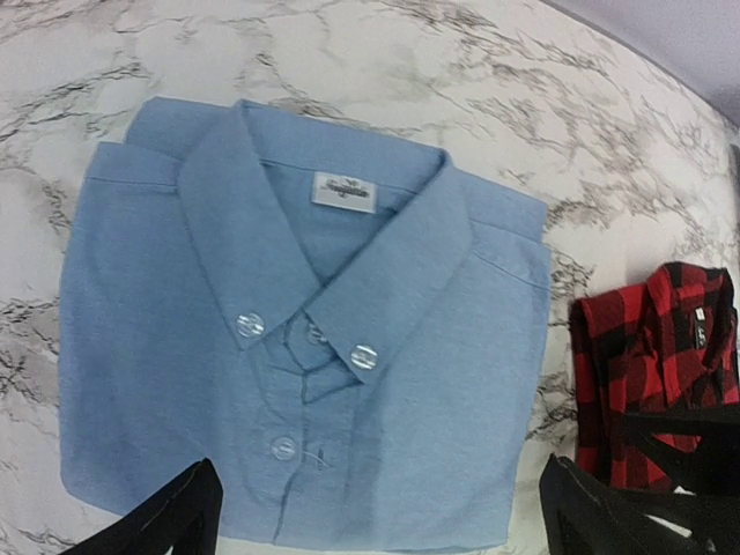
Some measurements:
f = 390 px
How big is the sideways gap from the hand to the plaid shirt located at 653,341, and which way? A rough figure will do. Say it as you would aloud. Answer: twenty-two centimetres to the right
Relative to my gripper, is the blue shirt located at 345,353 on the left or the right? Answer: left
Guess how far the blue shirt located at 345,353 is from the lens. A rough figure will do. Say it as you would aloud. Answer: nineteen centimetres
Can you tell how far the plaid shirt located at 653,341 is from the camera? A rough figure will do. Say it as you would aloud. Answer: twenty-six centimetres
